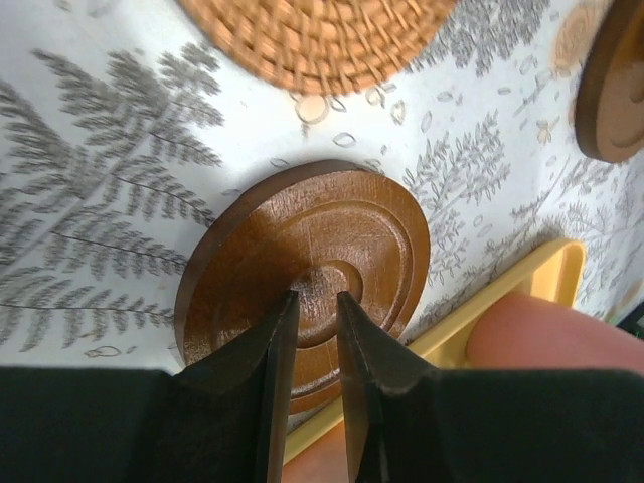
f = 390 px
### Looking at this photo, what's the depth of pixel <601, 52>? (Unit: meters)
0.187 m

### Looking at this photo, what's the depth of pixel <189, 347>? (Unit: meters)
0.128 m

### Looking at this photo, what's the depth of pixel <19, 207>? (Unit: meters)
0.094 m

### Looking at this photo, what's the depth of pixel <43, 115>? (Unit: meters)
0.089 m

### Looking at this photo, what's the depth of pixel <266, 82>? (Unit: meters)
0.113 m

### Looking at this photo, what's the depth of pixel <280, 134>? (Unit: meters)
0.122 m

